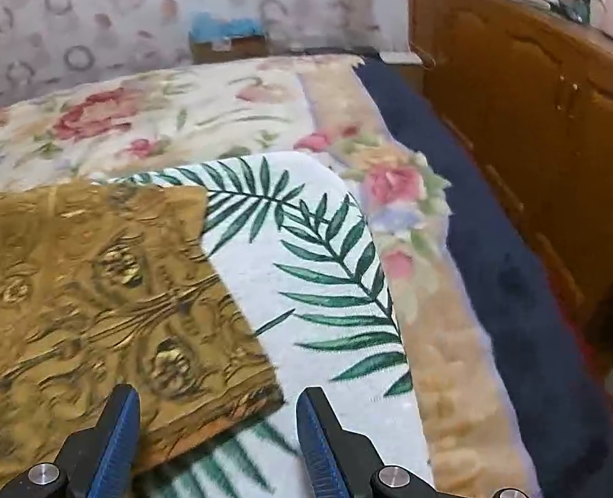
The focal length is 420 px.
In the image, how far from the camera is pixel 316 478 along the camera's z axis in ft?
0.298

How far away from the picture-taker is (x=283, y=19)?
1703 mm

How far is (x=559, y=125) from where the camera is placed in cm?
99.5

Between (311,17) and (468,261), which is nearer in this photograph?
(468,261)

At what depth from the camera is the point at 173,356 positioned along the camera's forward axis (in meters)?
0.144

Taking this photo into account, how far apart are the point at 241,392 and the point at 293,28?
6.308 feet

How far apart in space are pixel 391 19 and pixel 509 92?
34.47 inches

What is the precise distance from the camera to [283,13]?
168.3 cm

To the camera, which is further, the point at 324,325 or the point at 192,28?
the point at 192,28

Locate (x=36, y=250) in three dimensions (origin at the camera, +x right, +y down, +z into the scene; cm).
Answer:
(-13.3, -0.2, 17.6)

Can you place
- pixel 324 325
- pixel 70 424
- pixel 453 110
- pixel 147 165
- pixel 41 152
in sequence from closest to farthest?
pixel 70 424
pixel 324 325
pixel 147 165
pixel 41 152
pixel 453 110

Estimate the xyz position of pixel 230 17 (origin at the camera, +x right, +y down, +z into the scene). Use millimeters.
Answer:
(-289, -1058, 1664)

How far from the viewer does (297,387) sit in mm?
143

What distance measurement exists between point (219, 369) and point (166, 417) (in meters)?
0.026

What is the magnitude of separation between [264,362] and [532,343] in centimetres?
44.8

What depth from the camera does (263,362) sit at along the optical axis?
0.480ft

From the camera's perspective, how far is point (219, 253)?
19.3cm
